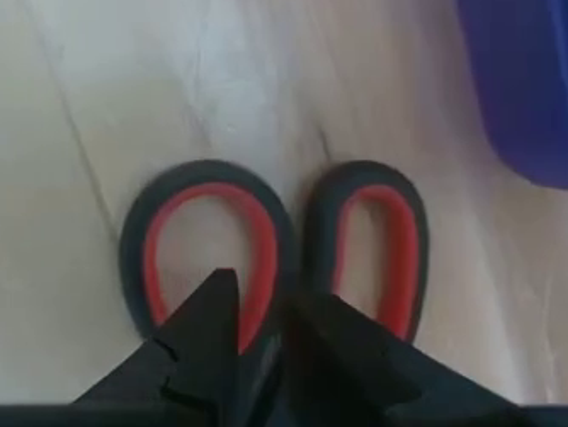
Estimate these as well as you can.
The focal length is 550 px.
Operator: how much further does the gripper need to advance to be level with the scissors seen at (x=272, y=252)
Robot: 1.6 cm along the approach axis.
